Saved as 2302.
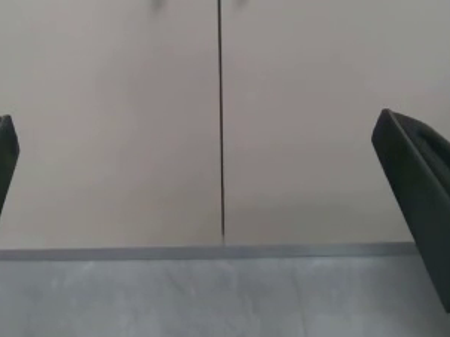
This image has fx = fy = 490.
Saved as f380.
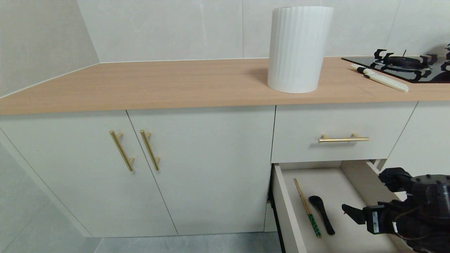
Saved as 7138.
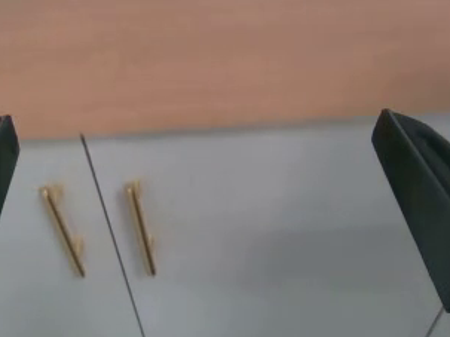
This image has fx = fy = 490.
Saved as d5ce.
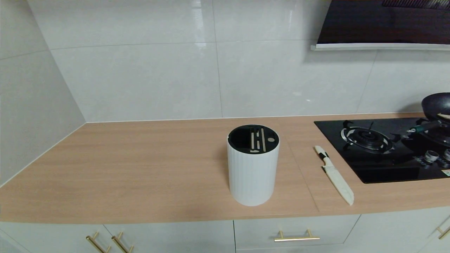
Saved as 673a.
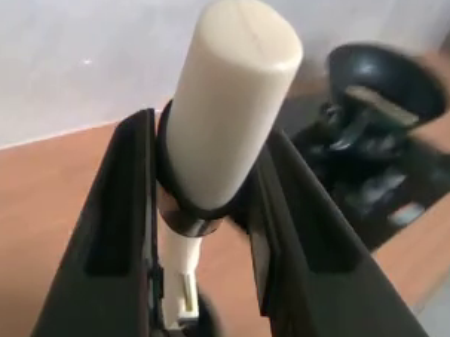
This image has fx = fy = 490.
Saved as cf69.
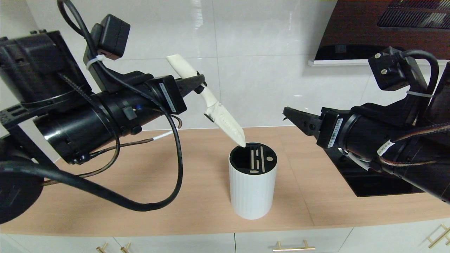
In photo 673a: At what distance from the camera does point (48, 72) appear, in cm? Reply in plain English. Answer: The camera sees point (48, 72) at a depth of 81 cm.
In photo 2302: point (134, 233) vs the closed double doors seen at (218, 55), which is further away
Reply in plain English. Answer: Between point (134, 233) and the closed double doors seen at (218, 55), the one lying at greater depth is point (134, 233).
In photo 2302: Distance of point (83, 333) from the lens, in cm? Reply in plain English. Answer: Point (83, 333) is at a depth of 82 cm.
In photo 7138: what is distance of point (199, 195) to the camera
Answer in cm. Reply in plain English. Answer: In camera coordinates, point (199, 195) has a depth of 48 cm.
